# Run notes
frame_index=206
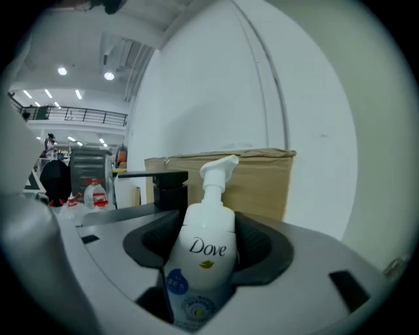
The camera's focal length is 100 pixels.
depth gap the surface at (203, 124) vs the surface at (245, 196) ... 11.2 cm
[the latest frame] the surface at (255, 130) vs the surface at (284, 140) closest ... the surface at (284, 140)
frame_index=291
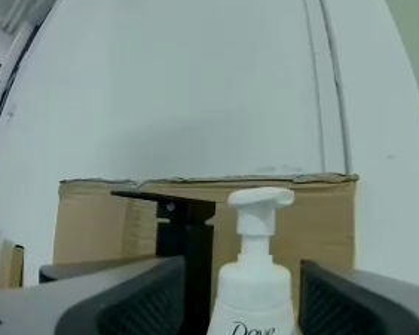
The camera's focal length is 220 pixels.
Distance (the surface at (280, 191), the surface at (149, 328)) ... 9.2 cm
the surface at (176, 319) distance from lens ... 9.2 cm
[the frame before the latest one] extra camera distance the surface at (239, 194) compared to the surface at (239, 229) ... 5.6 cm
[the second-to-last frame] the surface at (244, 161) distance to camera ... 12.8 cm
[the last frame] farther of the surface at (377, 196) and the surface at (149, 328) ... the surface at (377, 196)
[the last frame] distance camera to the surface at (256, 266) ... 12.2 cm
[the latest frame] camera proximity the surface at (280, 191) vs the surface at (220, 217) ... the surface at (280, 191)
